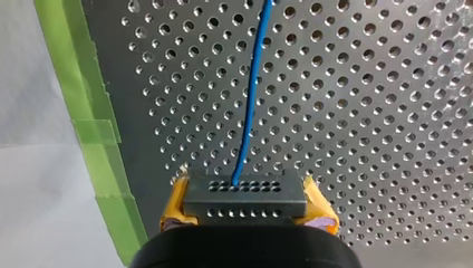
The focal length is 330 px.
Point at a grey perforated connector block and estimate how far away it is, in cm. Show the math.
Location: (267, 201)
Opposite edges: (184, 197), (303, 197)
Size in the image = 303 − 184 = 119 px
Real size ≈ 4.0 cm
Depth = focal length × real size ÷ size in the image = 330 × 4.0 ÷ 119 = 11.1 cm
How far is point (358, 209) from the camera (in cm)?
35.3
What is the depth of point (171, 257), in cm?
8.0
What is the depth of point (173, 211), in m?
0.114
